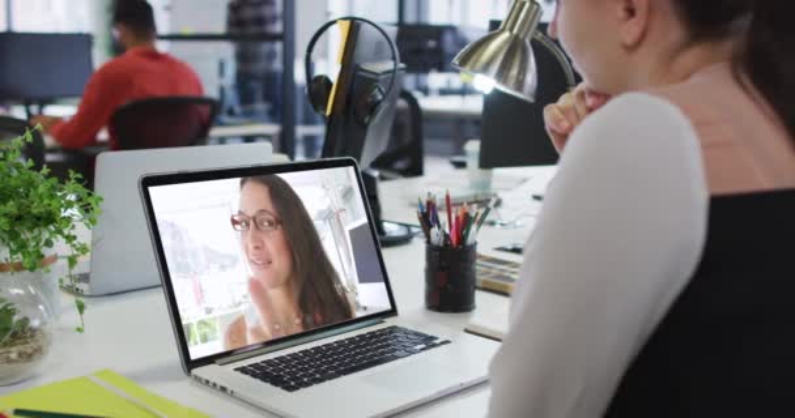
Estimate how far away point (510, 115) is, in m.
2.014
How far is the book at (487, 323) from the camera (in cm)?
124.9
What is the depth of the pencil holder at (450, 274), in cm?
134.4
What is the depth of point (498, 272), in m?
1.500
